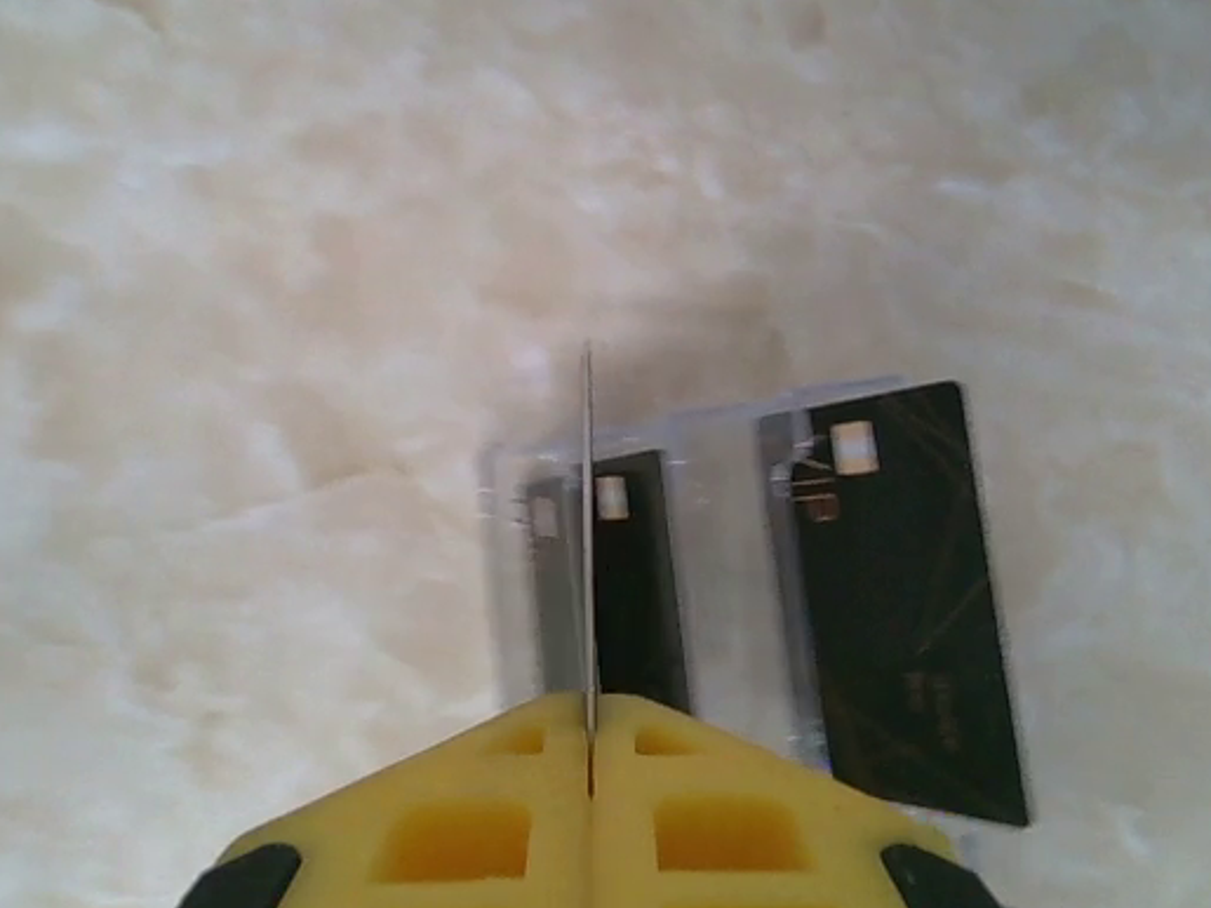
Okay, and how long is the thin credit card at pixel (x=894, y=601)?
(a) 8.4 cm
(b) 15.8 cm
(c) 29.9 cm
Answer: (a)
